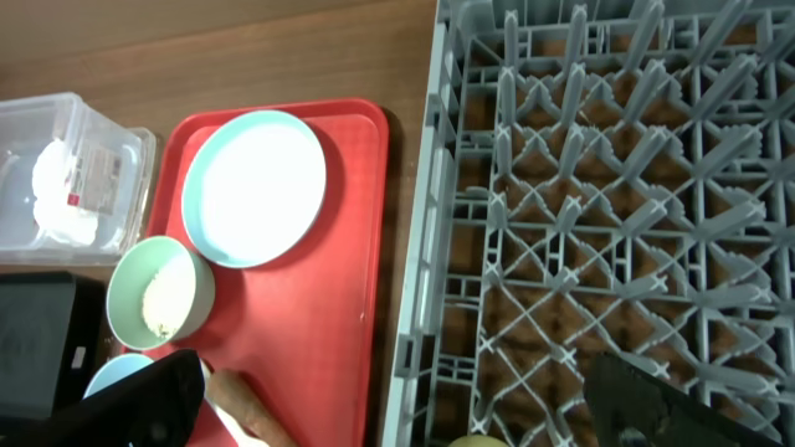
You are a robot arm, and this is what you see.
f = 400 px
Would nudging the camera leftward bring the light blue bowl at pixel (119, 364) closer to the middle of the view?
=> Yes
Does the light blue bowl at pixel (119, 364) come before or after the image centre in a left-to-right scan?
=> Before
